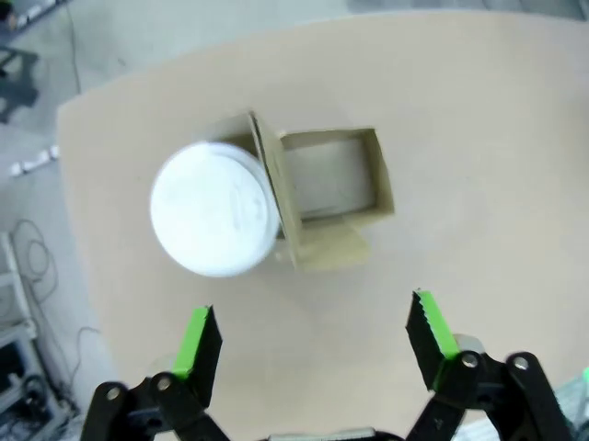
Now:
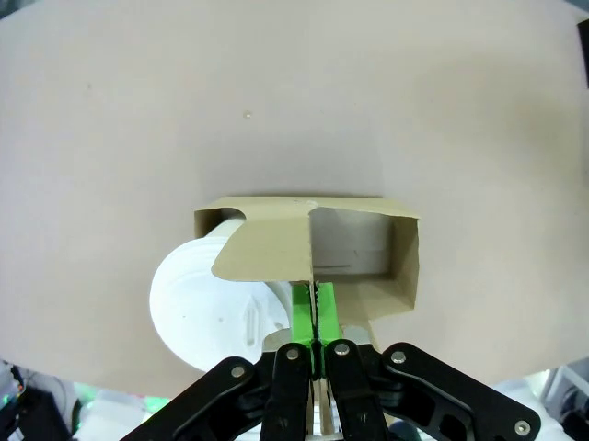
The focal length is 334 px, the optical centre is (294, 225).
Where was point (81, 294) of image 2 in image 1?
[314, 382]
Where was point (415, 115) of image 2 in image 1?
[570, 158]
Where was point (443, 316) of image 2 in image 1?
out of view
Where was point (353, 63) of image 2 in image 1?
[529, 123]
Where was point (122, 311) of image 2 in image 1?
[366, 384]
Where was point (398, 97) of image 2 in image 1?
[559, 146]
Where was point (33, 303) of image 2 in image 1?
[241, 407]
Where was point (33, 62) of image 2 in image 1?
[187, 141]
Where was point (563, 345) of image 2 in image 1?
out of view
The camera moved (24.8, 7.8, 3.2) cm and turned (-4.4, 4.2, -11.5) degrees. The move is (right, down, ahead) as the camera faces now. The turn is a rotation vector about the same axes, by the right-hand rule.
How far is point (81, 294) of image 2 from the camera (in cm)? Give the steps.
In image 1: (314, 382)
Lens distortion: too large to triangulate
Estimated depth ≈ 38.4 cm
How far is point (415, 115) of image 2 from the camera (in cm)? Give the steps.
In image 1: (570, 158)
Lens distortion: too large to triangulate
Estimated depth ≈ 34.6 cm
